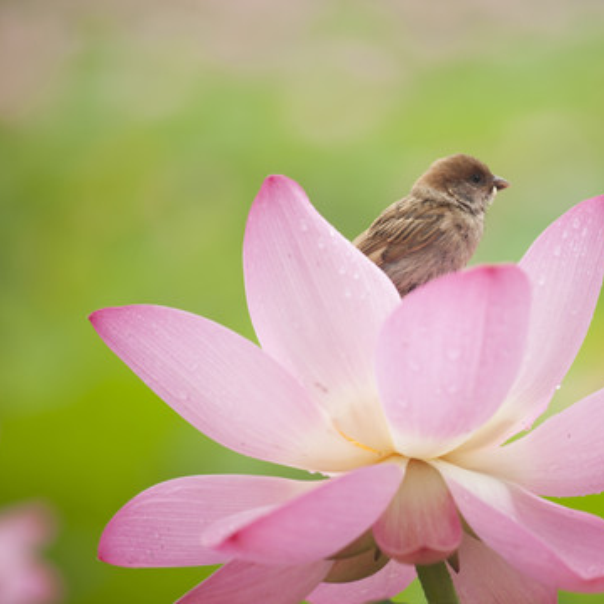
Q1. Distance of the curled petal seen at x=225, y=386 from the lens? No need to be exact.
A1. It's 581 millimetres away.

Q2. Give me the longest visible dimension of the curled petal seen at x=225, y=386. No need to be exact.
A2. I'd say 120 millimetres.

